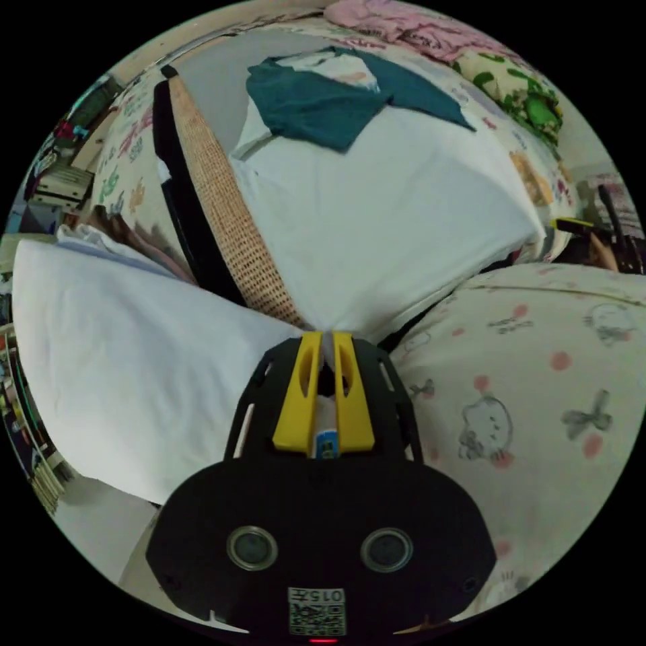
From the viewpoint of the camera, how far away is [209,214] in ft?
0.939

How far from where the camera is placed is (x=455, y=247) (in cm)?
29.5

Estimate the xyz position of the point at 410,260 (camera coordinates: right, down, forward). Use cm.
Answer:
(14.9, -11.9, 29.8)

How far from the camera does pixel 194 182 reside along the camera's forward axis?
0.875 feet

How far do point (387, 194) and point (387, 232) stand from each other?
0.247 feet

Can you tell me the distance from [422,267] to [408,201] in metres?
0.127

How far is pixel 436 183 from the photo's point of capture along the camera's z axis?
0.272m

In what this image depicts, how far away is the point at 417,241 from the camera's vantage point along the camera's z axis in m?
0.292

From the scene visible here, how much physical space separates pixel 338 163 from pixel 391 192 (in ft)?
0.362

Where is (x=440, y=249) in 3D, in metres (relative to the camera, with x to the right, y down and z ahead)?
(0.214, -0.148, 0.295)

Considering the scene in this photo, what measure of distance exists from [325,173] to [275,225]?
131 millimetres

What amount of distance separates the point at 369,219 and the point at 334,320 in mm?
183

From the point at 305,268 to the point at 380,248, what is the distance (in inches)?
5.09

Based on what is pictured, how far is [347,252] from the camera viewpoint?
0.961 feet

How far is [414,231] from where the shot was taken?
0.290m

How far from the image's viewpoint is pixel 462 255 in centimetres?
29.7

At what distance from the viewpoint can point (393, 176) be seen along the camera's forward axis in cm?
27.0

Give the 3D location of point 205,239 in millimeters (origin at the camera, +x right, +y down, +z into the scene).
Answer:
(-230, -172, 296)
